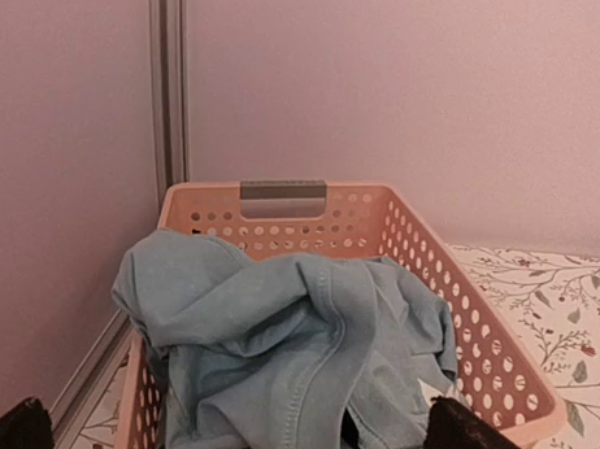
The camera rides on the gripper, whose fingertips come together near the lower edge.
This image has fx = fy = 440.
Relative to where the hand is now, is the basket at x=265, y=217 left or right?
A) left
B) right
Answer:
B)
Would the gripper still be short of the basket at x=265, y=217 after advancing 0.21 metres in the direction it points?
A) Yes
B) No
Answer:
A)
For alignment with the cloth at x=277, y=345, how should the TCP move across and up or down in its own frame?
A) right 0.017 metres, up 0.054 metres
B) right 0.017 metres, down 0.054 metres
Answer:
B)
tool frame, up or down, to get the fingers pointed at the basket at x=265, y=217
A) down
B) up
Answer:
A)
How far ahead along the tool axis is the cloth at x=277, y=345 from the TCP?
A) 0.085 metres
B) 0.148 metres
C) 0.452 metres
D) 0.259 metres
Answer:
A)
